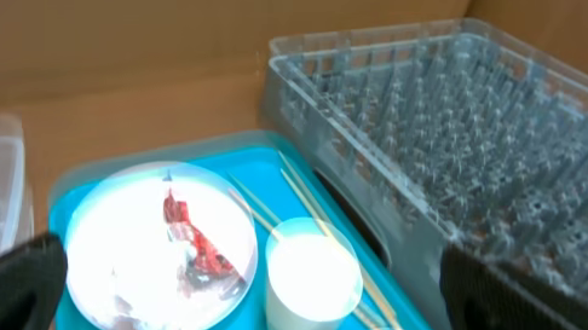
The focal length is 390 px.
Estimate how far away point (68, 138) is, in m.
0.546
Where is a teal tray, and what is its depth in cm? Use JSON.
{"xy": [242, 154], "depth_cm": 53.9}
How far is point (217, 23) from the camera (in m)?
0.680
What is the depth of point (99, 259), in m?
0.388
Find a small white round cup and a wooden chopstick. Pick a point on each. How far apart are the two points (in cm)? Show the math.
Small white round cup: at (315, 272), depth ≈ 32.2 cm
Wooden chopstick: at (315, 208), depth ≈ 48.3 cm
Offset in the image plane ≈ 2.9 cm
Depth offset = 48.3 - 32.2 = 16.1 cm
Distance = sqrt(offset in the image plane^2 + depth offset^2) = sqrt(2.9^2 + 16.1^2) = 16.4 cm
